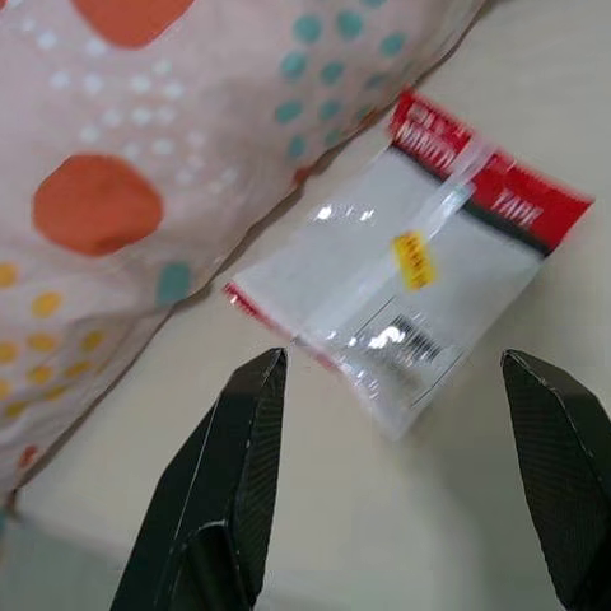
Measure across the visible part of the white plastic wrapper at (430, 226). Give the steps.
Actual span ≈ 15.7 cm
Endpoints: (317, 357), (498, 149)
Span in the image = sqrt((498 - 317)^2 + (357 - 149)^2) = 276 px
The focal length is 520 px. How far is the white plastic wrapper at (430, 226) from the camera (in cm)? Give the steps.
Depth = focal length * actual span / span in the image = 520 * 15.7 / 276 = 29.6 cm
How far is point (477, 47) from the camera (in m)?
0.321
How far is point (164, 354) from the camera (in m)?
0.326
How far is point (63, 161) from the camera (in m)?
0.233
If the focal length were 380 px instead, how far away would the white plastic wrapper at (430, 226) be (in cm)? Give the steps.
Depth = focal length * actual span / span in the image = 380 * 15.7 / 276 = 21.6 cm
